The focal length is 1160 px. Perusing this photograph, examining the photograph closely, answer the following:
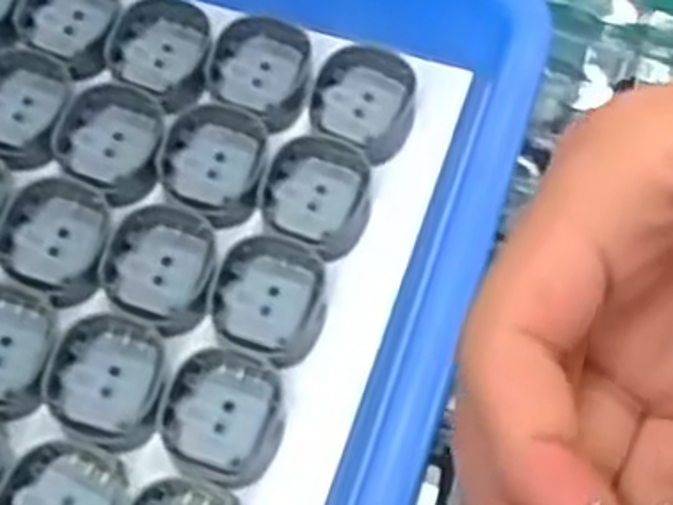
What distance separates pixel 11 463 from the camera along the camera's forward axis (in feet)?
0.816

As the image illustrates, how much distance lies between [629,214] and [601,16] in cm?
15.1

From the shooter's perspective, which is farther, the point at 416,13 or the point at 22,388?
the point at 416,13

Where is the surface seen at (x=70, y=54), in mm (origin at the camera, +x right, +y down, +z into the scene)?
(-69, -51, 304)

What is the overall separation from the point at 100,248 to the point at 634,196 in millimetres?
136

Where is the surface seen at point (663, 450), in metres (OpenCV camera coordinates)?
(0.061, 0.037, 0.216)

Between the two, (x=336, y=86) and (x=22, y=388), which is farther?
(x=336, y=86)

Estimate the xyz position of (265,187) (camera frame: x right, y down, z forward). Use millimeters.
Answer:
(-17, -16, 283)

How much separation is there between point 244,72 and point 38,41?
55 mm

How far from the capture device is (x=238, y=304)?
0.268 m

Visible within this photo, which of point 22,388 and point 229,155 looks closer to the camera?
point 22,388

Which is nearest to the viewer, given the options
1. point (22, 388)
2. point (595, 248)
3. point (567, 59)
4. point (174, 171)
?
point (595, 248)

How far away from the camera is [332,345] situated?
0.883 feet

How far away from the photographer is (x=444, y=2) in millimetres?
297

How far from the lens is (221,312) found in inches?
10.52

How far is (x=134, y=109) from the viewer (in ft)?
0.968

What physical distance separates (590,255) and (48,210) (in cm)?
14.4

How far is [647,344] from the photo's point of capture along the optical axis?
0.692ft

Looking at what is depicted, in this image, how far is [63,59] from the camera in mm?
302

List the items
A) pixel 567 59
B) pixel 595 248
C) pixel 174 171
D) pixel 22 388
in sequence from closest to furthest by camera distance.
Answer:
pixel 595 248, pixel 22 388, pixel 174 171, pixel 567 59

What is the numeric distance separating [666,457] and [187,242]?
121 mm

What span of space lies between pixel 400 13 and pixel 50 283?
4.44 inches

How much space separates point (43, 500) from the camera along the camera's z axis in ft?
0.802
